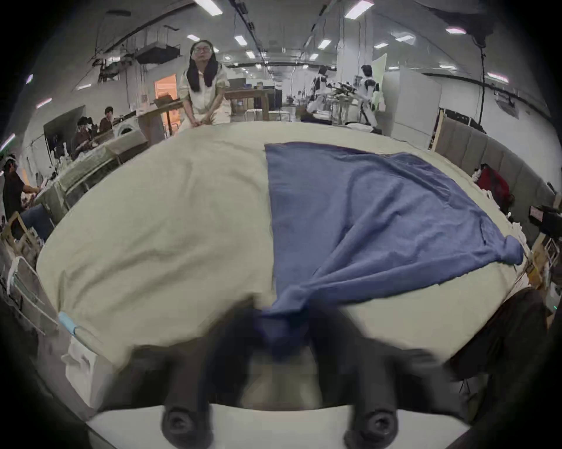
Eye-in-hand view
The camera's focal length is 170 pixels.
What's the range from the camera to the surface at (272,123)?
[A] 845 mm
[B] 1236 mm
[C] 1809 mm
[A] 845 mm

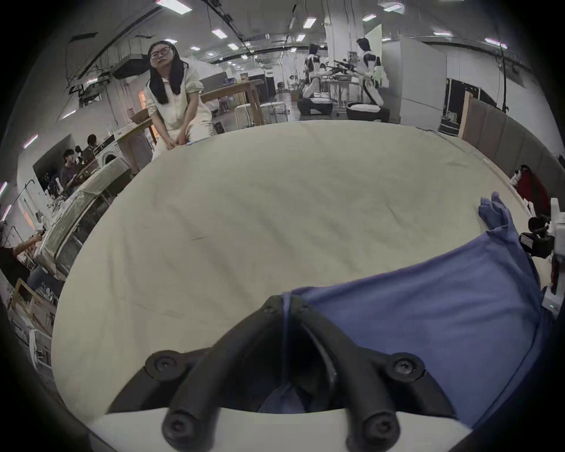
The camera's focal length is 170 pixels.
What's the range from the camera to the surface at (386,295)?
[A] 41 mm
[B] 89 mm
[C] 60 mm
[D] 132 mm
[D] 132 mm

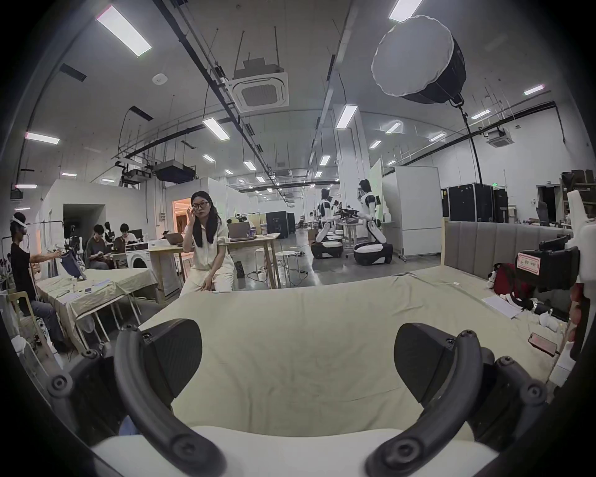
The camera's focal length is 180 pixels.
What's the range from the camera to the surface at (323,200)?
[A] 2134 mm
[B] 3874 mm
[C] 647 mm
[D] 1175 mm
[B] 3874 mm

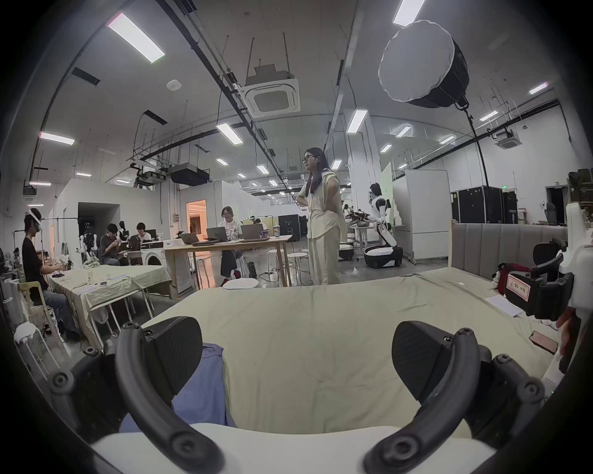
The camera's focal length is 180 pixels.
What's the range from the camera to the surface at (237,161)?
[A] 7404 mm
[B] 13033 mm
[A] 7404 mm

